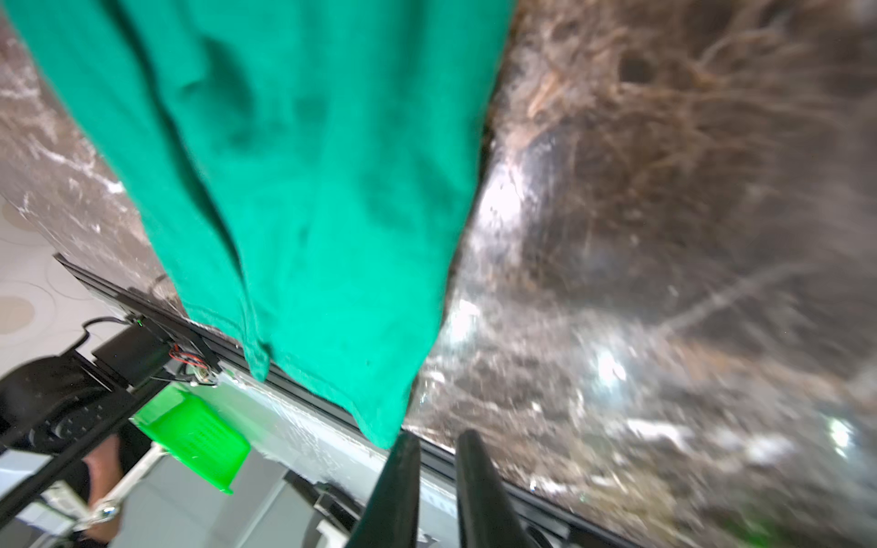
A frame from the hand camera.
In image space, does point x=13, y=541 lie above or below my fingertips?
below

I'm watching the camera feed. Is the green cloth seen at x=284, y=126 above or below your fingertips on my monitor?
above

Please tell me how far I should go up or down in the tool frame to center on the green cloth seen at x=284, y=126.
0.083 m up

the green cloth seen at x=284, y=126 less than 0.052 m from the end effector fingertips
no

